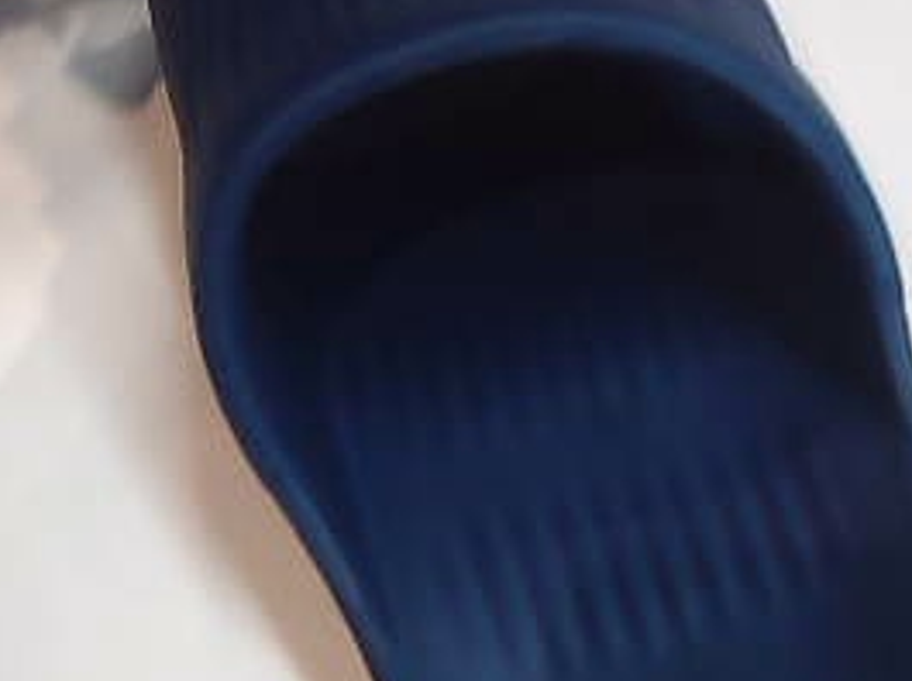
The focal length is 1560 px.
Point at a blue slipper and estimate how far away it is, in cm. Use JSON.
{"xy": [555, 335], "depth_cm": 25.7}
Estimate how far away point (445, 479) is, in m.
0.251
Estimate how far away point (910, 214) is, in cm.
28.1
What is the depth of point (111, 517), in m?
0.292
